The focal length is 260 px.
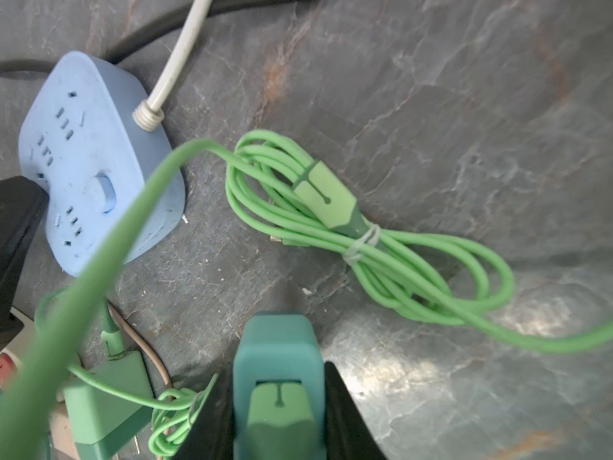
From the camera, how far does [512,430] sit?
0.351 feet

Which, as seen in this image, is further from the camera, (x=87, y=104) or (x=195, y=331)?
(x=195, y=331)

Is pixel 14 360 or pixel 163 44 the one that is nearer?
pixel 163 44

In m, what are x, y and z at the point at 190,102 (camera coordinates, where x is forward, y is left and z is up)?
(0.132, 0.063, 0.064)

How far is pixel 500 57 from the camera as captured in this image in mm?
93

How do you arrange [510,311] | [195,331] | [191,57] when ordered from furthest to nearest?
[195,331] > [191,57] > [510,311]

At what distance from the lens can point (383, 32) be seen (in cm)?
10.2

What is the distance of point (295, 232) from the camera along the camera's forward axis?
0.347 feet

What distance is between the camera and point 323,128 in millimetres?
113

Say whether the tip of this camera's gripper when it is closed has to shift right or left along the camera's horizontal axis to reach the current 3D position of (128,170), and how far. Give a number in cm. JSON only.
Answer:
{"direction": "left", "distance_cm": 7.4}

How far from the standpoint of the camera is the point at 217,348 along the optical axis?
14.9 cm

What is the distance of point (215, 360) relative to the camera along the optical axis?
15.1cm

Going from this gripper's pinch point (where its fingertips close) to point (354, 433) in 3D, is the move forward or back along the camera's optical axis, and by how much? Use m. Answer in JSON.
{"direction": "back", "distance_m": 0.031}

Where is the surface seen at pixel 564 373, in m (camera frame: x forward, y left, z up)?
(0.100, -0.088, -0.046)

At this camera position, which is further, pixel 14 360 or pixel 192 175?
pixel 14 360

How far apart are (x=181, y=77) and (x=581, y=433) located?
0.218 metres

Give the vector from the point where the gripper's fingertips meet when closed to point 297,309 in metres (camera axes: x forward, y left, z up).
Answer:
(0.034, -0.005, 0.013)

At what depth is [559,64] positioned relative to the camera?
89 mm

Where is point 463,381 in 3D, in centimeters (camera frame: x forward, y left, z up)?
(11.0, -6.1, -5.6)

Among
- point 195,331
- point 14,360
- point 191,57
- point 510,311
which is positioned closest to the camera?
point 510,311

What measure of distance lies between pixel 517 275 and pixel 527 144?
42mm

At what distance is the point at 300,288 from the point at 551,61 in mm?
116

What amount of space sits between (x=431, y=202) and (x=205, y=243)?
0.112 metres

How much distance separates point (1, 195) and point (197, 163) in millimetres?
108

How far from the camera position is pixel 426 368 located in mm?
114

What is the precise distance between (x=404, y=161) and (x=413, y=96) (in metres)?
0.022

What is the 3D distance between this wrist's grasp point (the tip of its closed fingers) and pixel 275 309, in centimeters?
4.0
